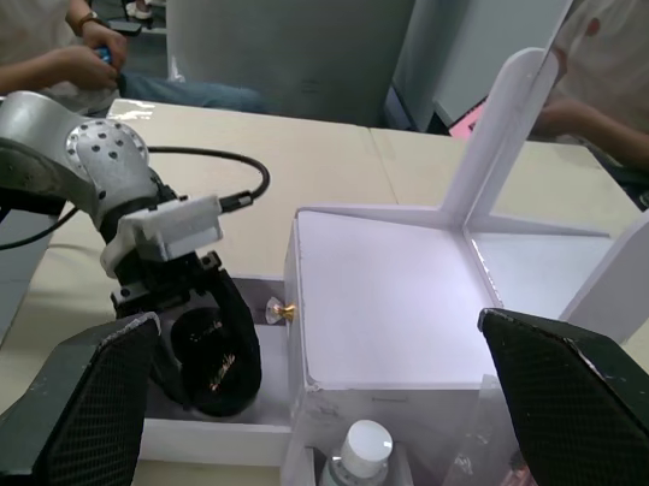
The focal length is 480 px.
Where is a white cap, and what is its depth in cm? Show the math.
Pixel: (366, 449)
Edge pixels: (353, 474), (378, 424)
Apparent size = sqrt((378 - 353)**2 + (474 - 424)**2) = 56 px
True size ~ 2.8 cm
Distance from the camera = focal length * true size / apparent size = 480 * 2.8 / 56 = 24.0 cm
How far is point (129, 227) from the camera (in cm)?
26.9
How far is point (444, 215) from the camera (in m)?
0.365
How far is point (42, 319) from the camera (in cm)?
39.8
